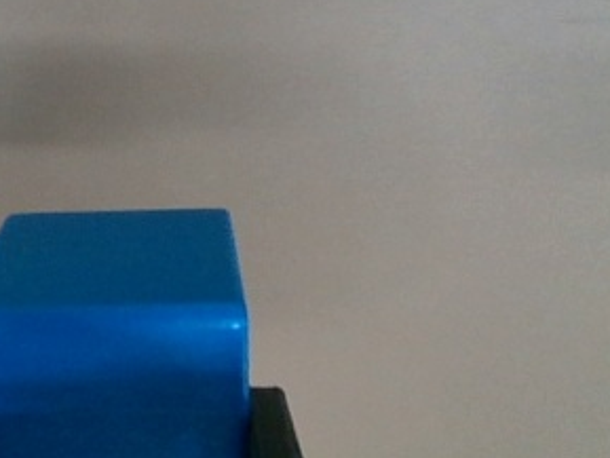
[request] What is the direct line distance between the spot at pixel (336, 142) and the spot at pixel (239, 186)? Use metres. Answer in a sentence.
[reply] Going straight from the spot at pixel (336, 142) to the spot at pixel (239, 186) covers 0.052 metres.
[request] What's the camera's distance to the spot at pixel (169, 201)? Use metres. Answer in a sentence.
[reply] The spot at pixel (169, 201) has a depth from the camera of 0.402 metres.
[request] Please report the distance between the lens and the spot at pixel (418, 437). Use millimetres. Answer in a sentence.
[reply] The spot at pixel (418, 437) lies at roughly 479 millimetres from the camera.
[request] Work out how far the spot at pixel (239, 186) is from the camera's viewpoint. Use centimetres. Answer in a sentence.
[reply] The camera sees the spot at pixel (239, 186) at a depth of 39.8 centimetres.
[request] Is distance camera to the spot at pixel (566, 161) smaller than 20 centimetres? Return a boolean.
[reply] false
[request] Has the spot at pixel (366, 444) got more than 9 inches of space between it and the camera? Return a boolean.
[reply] true
